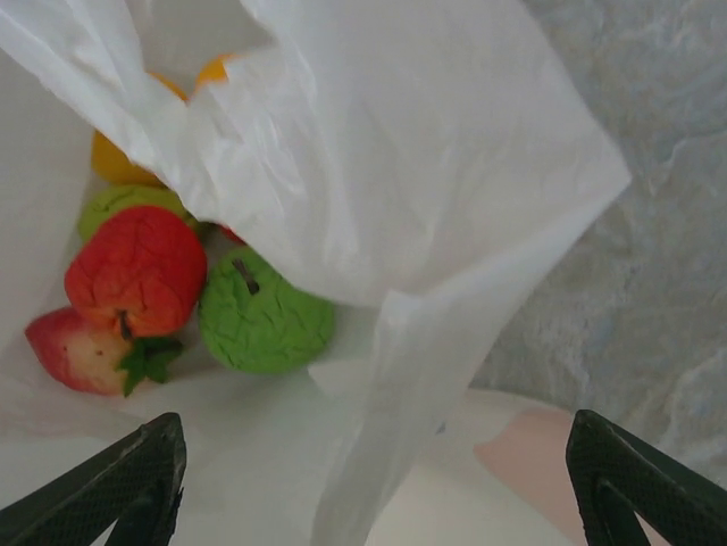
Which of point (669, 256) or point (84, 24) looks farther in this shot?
point (669, 256)

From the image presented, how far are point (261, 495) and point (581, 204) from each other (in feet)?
0.687

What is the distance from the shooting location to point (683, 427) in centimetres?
21.1

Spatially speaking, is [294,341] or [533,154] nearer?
[533,154]

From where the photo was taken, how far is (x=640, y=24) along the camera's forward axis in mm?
309

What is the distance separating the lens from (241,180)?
0.118 meters

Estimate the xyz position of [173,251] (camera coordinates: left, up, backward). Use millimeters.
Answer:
(92, 10, -208)

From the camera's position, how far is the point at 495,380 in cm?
23.5

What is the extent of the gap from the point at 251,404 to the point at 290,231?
0.170 meters

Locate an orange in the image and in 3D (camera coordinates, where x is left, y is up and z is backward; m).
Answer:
[113,160], at (0.158, 0.070, -0.274)

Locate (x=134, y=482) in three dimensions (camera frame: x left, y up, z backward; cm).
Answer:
(4.0, -3.6, -7.6)

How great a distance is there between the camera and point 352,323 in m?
0.251

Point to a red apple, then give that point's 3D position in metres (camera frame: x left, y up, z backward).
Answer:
(136, 267), at (0.103, 0.003, -0.197)

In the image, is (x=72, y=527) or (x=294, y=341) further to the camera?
(x=294, y=341)

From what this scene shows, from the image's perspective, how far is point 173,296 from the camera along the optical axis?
0.675ft

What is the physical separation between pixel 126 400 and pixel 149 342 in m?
0.055

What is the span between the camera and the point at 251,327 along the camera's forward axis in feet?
0.691

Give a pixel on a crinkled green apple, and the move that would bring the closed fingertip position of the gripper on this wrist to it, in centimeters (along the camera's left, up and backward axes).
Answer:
(264, 317), offset (5.1, 1.4, -11.6)

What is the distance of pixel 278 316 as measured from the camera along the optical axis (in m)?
0.211

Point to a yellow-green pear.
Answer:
[120, 201]

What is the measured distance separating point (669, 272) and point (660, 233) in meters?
0.024
